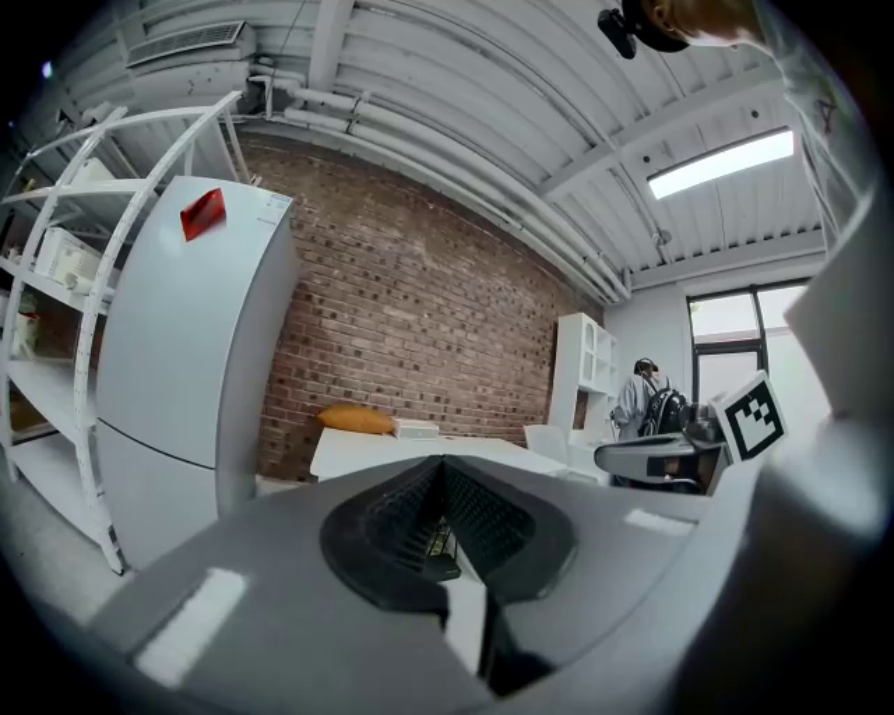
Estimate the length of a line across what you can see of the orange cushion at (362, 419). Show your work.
True size ≈ 35.3 cm
Edges: (320, 413), (391, 423)
Apparent size = √((391 − 320)² + (423 − 413)²) = 72 px
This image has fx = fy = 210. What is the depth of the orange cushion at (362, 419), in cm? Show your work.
Depth = focal length × true size ÷ apparent size = 210 × 35.3 ÷ 72 = 103.0 cm
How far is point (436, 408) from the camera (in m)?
1.386
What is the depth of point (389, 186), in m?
1.302
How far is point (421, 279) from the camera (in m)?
1.383
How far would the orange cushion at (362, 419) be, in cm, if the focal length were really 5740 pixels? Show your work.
Depth = focal length × true size ÷ apparent size = 5740 × 35.3 ÷ 72 = 2814.2 cm
